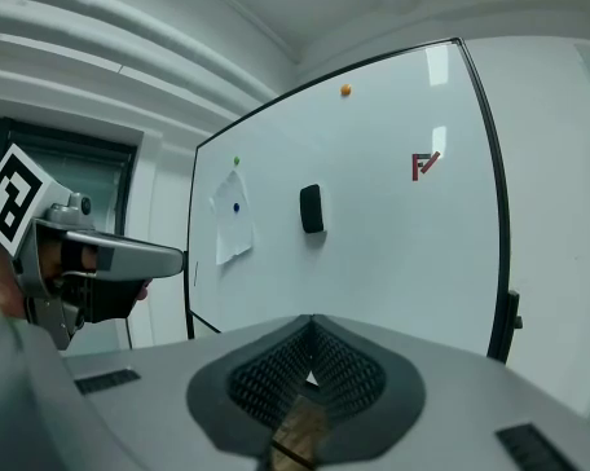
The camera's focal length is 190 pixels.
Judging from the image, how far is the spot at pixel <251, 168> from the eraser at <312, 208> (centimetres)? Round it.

Approx. 33 centimetres.

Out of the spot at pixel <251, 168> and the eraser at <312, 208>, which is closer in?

The eraser at <312, 208>.

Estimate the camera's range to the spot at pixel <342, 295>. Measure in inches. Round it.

Approx. 17 inches.

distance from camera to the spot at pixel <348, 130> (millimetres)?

Approx. 427 millimetres.

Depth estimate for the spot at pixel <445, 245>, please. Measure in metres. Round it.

Approx. 0.30 metres.

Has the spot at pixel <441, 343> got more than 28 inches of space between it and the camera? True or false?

False.

